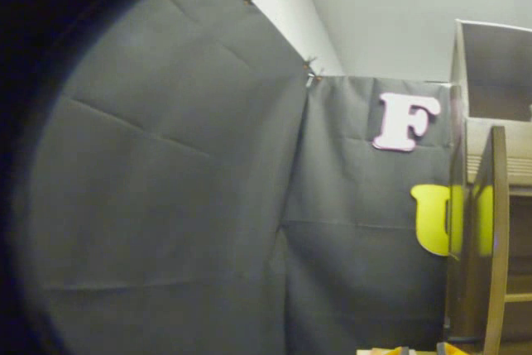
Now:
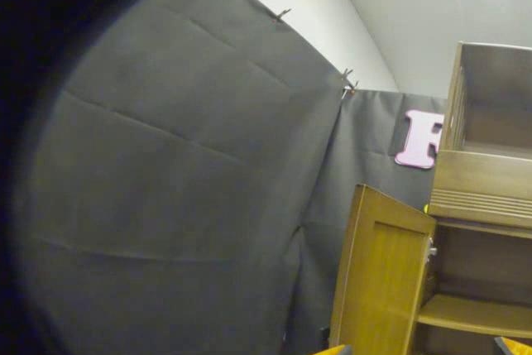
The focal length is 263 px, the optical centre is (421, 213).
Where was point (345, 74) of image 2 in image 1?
[308, 62]
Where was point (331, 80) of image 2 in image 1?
[296, 67]
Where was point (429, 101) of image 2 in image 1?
[401, 84]
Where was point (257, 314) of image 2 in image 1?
[255, 335]
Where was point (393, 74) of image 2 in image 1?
[344, 64]
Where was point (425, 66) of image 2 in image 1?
[385, 54]
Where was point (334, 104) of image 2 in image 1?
[301, 92]
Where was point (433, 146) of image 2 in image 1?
[412, 127]
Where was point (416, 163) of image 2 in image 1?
[396, 146]
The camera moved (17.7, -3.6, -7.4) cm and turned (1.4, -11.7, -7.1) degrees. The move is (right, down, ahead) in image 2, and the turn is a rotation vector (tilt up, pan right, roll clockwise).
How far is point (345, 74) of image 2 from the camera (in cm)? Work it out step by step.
Same point in image 1: (308, 62)
Lens distortion: too large to triangulate
Depth by eye ≈ 124.8 cm
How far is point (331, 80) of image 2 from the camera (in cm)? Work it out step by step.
Same point in image 1: (296, 67)
Lens distortion: too large to triangulate
Depth by eye ≈ 113.2 cm
